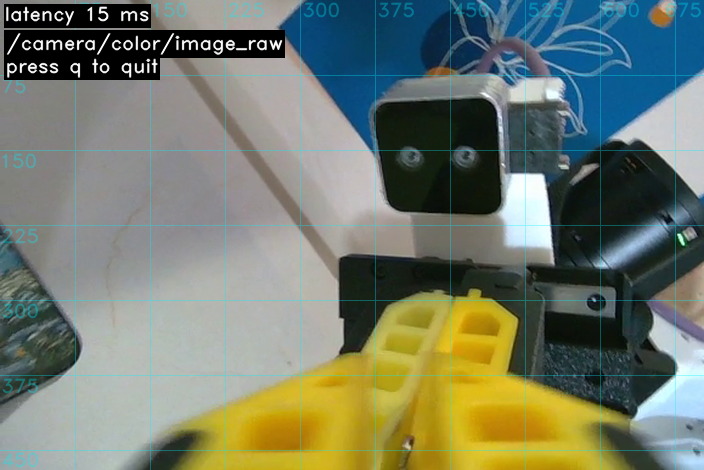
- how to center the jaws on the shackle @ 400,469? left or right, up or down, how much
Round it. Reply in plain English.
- Translate 0 centimetres right and 2 centimetres down.
